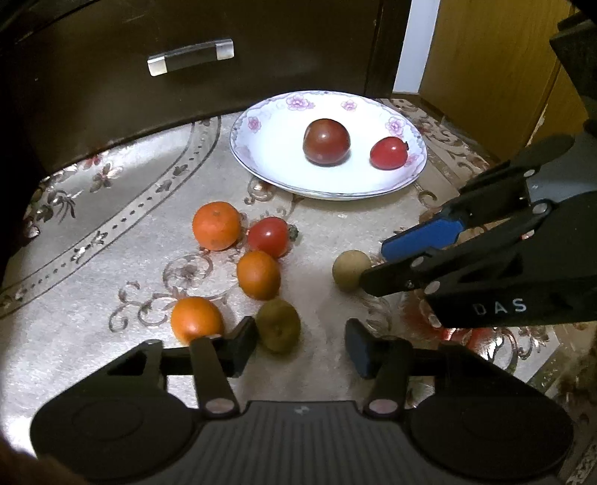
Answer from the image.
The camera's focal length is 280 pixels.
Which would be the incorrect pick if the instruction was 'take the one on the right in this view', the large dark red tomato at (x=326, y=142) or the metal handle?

the metal handle

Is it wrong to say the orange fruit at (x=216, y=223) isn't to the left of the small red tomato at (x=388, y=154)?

yes

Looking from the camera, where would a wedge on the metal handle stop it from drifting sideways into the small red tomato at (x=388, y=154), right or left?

right

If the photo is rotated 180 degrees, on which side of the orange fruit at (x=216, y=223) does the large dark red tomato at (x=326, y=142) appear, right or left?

left

